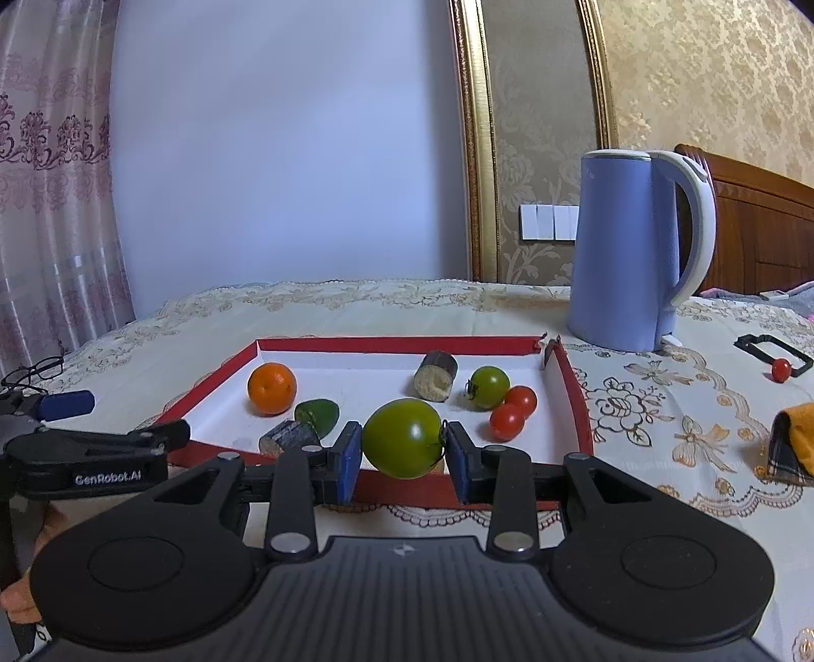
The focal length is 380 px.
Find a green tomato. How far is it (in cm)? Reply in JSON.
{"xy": [402, 438], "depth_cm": 13.1}
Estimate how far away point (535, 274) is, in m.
0.96
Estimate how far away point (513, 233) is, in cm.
92.3
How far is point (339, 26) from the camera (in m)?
0.82
